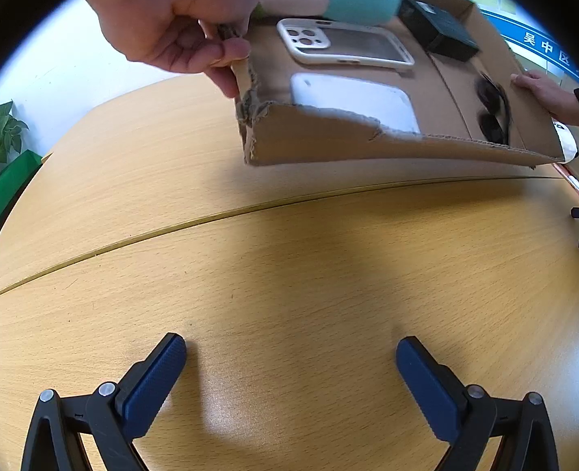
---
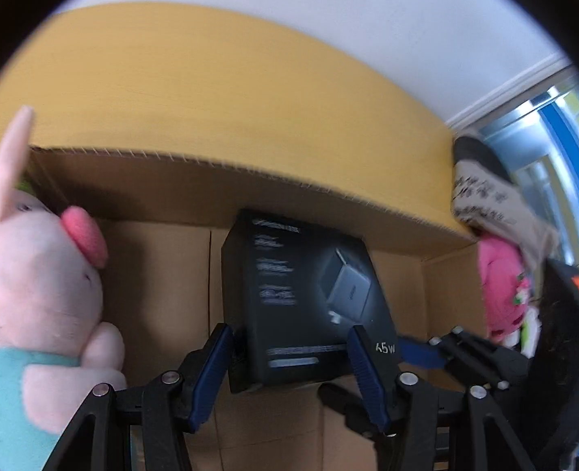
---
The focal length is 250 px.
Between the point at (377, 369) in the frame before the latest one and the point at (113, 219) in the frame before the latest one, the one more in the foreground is the point at (377, 369) in the frame before the latest one.
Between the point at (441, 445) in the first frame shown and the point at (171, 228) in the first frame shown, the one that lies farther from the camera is the point at (171, 228) in the first frame shown.
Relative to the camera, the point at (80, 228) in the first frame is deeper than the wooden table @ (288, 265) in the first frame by 2.3 centimeters.
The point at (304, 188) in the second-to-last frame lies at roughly 18.0 centimeters from the camera.
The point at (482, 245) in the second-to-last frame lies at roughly 15.1 centimeters from the camera.
